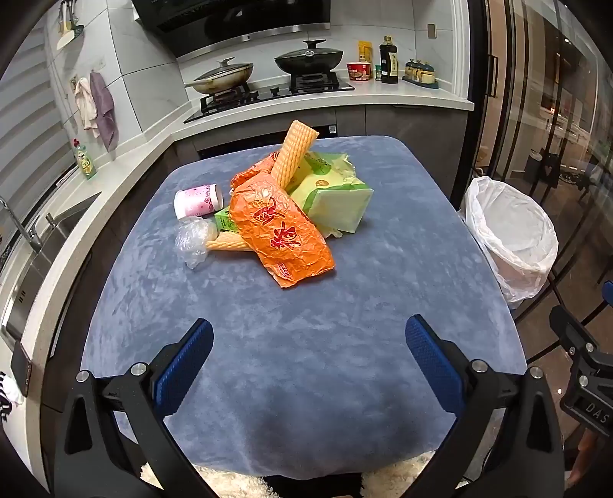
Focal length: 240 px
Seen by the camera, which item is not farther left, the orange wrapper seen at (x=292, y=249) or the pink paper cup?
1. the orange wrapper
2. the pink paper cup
1.
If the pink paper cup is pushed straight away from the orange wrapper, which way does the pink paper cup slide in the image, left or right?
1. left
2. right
1.
